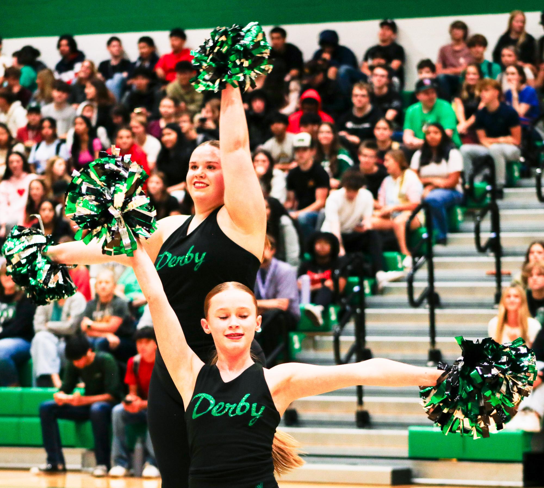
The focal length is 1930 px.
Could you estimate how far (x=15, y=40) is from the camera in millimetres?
28078

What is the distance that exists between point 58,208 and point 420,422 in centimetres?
581

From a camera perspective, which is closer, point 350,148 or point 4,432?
point 4,432

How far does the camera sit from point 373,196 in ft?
57.8

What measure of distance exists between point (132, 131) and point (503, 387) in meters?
15.0

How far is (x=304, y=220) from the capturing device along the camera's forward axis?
17.2 metres

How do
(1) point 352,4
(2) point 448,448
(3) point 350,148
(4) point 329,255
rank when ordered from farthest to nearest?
(1) point 352,4, (3) point 350,148, (4) point 329,255, (2) point 448,448

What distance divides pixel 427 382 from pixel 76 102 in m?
19.1

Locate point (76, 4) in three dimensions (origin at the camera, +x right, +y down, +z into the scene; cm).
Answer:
(-280, -342, 2759)

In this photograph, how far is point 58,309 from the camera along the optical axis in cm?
1634

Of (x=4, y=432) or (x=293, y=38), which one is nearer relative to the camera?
(x=4, y=432)

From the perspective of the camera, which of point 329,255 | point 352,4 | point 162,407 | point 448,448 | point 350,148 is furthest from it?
point 352,4

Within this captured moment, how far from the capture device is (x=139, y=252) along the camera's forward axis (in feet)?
17.7

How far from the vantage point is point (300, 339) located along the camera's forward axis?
1555cm

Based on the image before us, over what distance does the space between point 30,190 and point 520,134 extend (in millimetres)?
4771

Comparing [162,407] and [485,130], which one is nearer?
[162,407]

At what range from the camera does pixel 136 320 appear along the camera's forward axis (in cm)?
1602

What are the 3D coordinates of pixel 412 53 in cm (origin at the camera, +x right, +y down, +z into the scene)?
(167, -227, 2300)

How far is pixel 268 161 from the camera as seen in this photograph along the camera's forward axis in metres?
17.0

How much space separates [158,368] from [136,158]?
12624 mm

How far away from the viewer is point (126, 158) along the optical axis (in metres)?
5.54

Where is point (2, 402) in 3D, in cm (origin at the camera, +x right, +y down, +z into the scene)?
(-222, 131, 1592)

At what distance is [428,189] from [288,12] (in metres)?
8.60
